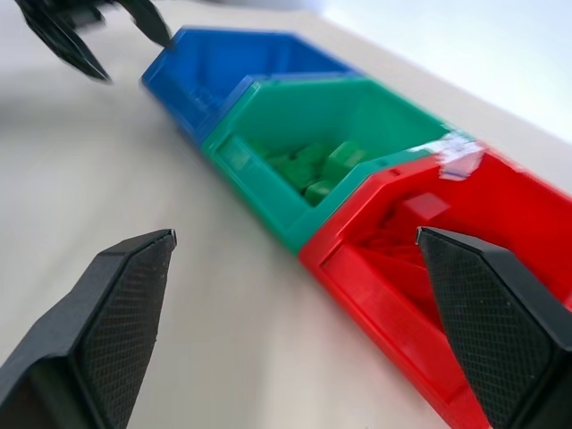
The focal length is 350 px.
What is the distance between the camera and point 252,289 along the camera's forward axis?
0.216 m

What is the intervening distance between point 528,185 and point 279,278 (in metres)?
0.196

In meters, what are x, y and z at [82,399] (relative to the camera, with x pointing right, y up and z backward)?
(-0.033, -0.031, -0.058)

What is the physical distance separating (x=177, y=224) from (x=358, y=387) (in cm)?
15.3

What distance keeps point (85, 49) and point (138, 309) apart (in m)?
0.267

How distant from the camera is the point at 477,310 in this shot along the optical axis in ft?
0.242

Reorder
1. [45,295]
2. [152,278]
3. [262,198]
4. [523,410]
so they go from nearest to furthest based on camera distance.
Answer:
[523,410] < [152,278] < [45,295] < [262,198]

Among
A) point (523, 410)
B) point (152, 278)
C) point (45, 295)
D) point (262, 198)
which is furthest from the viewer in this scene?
point (262, 198)

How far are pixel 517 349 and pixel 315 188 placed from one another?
0.203 metres

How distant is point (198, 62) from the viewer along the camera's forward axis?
13.48 inches

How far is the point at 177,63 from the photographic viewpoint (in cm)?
32.8

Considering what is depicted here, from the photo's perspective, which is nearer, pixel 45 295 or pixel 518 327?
pixel 518 327

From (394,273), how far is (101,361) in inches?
6.67

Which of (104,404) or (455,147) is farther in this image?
(455,147)

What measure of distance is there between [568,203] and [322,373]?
0.208m

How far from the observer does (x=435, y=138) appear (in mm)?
295

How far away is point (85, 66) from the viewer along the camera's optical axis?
0.269m

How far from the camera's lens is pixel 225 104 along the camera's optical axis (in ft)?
0.880

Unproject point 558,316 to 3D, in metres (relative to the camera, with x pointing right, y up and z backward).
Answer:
(0.048, -0.018, -0.060)

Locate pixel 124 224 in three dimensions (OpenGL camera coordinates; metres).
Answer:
(-0.104, -0.007, -0.236)

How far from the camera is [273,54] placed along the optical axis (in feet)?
1.302

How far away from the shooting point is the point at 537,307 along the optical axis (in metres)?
0.062
